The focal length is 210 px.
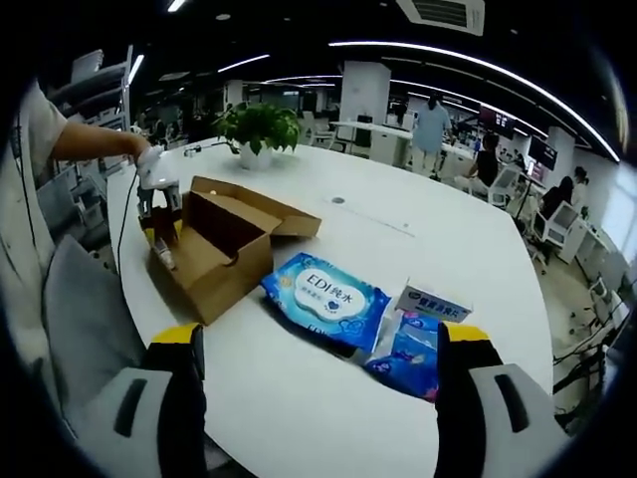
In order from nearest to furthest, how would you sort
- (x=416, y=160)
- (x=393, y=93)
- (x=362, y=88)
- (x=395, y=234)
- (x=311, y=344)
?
(x=311, y=344) < (x=395, y=234) < (x=416, y=160) < (x=362, y=88) < (x=393, y=93)

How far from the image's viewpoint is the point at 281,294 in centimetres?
28.9

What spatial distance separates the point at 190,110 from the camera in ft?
14.567

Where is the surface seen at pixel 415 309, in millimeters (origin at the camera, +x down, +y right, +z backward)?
(115, 149, -288)

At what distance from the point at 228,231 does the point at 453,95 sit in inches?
260.66

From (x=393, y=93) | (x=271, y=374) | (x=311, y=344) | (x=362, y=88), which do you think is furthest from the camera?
(x=393, y=93)

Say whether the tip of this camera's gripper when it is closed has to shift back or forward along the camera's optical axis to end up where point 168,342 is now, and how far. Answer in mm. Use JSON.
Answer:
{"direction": "back", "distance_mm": 54}

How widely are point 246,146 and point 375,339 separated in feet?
2.651

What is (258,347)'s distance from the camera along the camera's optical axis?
0.250 m

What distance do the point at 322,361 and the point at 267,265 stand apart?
17.9 centimetres

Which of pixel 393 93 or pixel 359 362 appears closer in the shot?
pixel 359 362

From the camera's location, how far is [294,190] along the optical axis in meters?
0.667

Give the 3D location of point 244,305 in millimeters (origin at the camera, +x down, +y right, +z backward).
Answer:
(111, -120, -305)

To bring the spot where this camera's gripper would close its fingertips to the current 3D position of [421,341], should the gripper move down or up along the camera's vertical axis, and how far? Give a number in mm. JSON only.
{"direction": "down", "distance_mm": 73}

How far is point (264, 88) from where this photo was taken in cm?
512.8

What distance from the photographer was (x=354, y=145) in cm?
459.5

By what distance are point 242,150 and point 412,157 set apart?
246.6cm

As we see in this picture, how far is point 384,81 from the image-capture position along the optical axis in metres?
4.496

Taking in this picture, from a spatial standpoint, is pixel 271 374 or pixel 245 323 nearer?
pixel 271 374

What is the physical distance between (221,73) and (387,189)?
677.4 centimetres

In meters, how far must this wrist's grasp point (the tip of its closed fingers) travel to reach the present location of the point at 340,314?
0.150

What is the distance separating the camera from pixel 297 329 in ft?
0.921

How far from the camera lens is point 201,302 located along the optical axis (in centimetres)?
23.9

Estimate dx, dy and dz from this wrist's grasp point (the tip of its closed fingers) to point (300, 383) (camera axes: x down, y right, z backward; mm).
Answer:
(129, -36, -85)

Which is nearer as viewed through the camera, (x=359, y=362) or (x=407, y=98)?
(x=359, y=362)

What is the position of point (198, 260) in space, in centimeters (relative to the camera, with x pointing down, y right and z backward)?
(5.1, -24.3, -37.0)

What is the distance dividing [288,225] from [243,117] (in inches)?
22.02
